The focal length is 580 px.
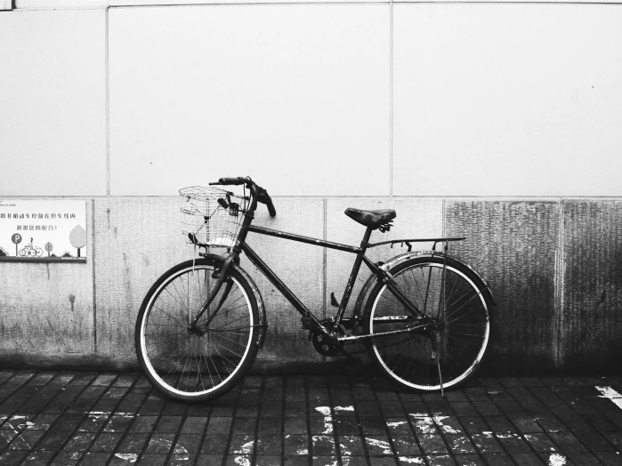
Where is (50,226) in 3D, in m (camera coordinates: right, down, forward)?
(-2.16, -0.06, 4.79)

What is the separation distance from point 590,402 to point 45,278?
14.2ft

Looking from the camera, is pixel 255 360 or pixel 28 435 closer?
pixel 28 435

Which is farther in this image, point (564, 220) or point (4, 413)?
point (564, 220)

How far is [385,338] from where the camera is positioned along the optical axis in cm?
432

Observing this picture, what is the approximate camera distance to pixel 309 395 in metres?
4.29

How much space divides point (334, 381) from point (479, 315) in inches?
51.4

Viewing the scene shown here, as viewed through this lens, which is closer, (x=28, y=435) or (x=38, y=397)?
(x=28, y=435)

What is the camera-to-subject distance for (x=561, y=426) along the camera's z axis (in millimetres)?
3756

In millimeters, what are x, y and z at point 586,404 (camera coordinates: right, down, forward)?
(1951, 1212, 4143)

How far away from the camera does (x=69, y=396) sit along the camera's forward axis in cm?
423

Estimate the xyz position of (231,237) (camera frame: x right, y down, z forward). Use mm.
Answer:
(-567, 35, 4157)

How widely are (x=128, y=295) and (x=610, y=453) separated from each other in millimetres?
3601

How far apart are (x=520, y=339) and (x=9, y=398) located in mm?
3938

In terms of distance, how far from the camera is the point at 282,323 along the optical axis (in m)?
4.76

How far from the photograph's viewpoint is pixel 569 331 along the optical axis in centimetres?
478

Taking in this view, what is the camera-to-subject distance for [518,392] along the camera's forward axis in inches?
173

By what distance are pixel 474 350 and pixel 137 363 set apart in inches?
109

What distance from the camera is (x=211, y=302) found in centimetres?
414

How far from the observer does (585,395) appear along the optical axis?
4324 millimetres

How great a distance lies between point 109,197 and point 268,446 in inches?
97.1
